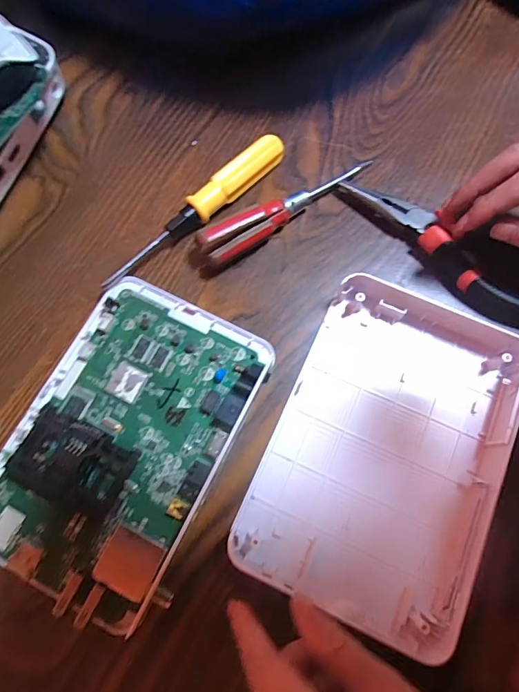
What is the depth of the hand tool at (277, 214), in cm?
28.1
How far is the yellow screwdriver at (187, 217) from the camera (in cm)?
28.1
